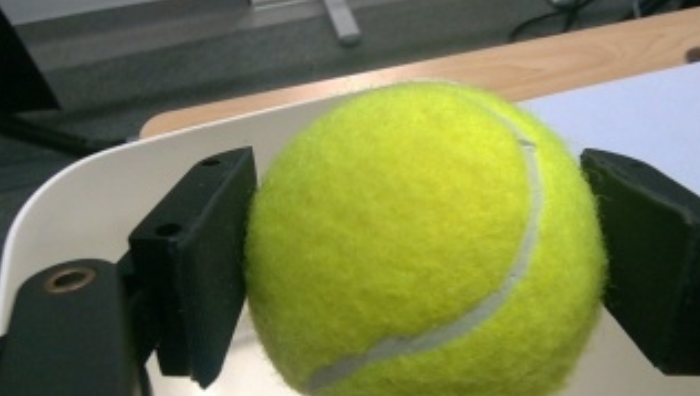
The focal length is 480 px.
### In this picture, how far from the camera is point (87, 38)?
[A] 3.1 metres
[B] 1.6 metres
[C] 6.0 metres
[B]

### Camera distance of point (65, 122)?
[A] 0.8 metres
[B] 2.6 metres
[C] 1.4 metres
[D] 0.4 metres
[C]

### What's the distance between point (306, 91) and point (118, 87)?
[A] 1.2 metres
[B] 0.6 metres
[A]

